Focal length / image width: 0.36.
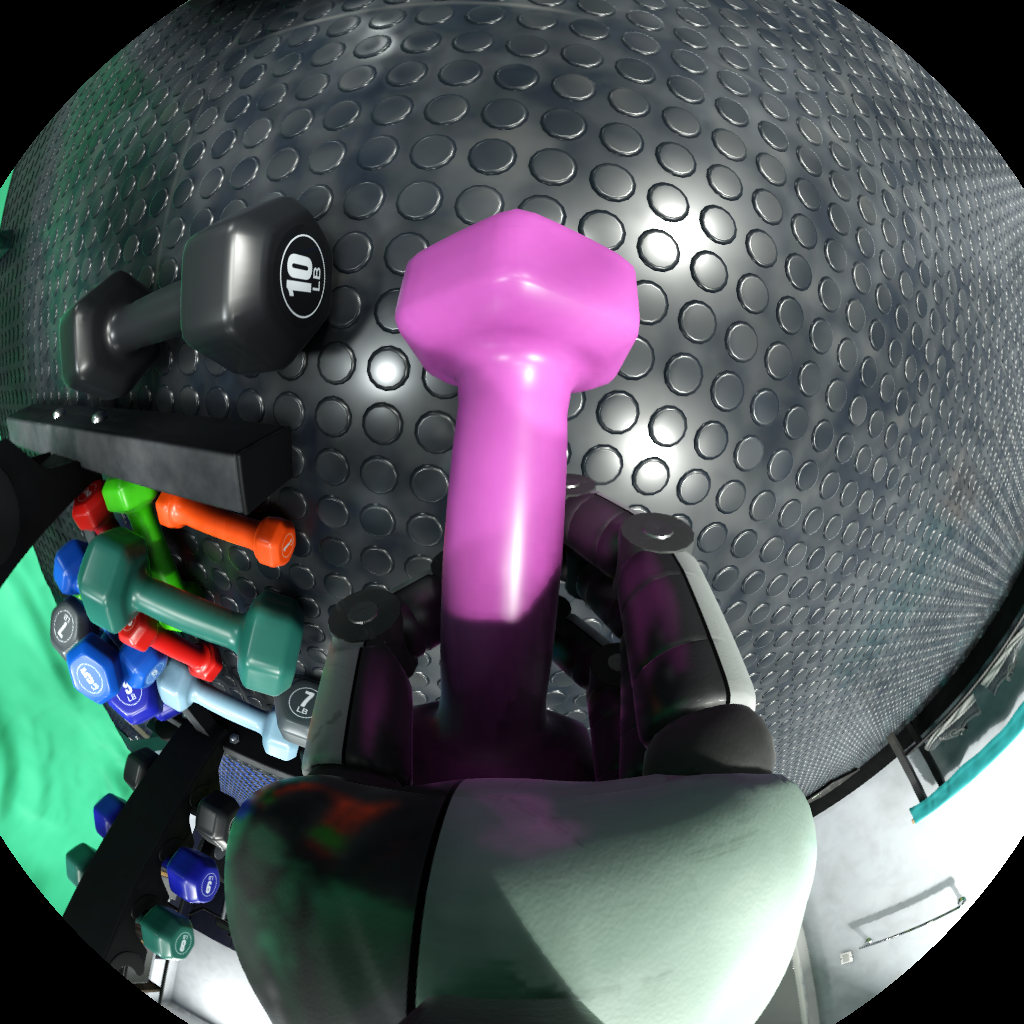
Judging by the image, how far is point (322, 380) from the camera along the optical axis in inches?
7.78

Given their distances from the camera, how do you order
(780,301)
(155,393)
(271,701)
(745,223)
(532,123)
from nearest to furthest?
1. (532,123)
2. (745,223)
3. (780,301)
4. (155,393)
5. (271,701)

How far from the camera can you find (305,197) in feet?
0.454

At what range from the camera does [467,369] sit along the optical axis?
0.086 meters

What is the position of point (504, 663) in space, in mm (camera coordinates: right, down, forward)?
(-2, 35, 79)

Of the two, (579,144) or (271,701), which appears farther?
(271,701)

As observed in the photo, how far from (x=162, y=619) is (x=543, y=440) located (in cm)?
32.3

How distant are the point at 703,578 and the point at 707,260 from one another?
205 millimetres

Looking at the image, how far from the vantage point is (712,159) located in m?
0.125

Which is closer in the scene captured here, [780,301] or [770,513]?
[780,301]

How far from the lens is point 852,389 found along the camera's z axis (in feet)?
0.617

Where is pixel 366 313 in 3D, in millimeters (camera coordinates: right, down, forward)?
(-85, -116, 180)

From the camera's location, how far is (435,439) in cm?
21.5

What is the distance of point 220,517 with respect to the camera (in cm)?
21.5

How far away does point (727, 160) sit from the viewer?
0.405 ft

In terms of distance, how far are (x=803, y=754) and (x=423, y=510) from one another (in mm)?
1007

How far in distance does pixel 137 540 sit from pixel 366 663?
0.985 feet

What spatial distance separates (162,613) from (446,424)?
27.4 cm

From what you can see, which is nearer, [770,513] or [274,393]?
[274,393]

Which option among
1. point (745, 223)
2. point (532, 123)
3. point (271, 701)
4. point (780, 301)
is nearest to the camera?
point (532, 123)

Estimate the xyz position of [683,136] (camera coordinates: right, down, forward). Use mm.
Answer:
(105, -230, 119)

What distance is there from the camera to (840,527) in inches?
9.61

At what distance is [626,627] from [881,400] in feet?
1.130
